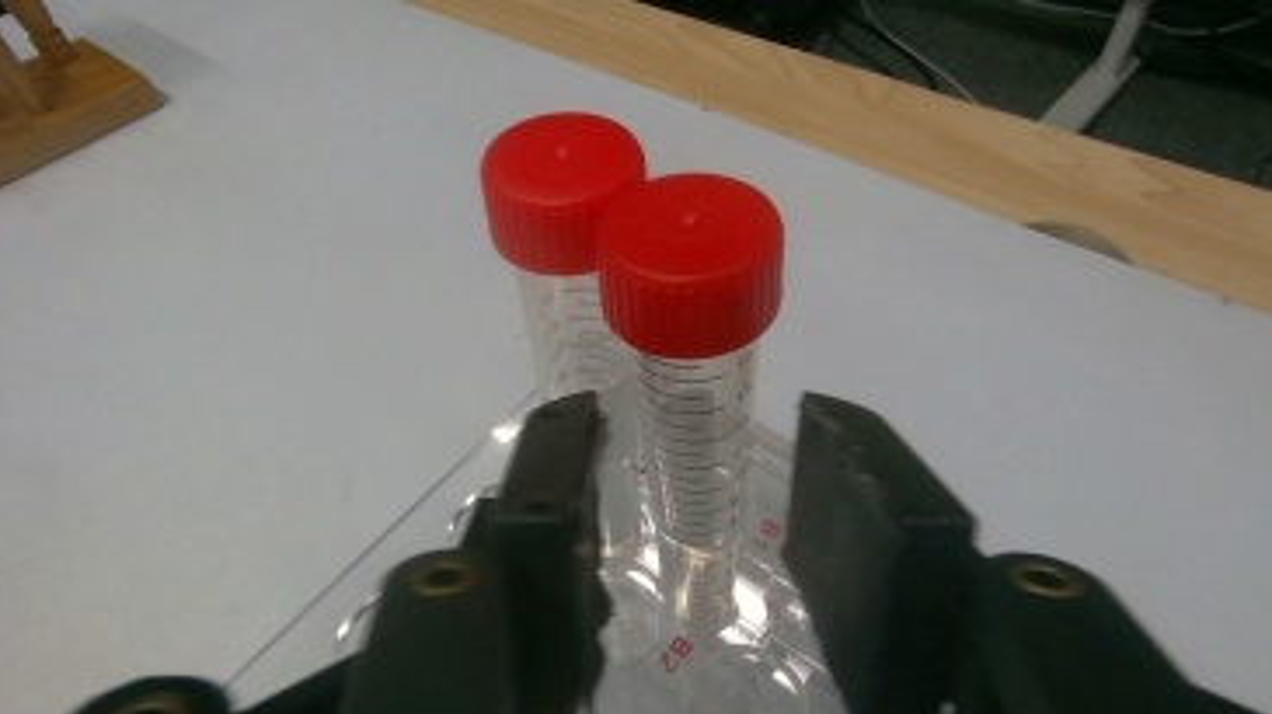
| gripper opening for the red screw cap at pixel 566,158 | 16 mm. |
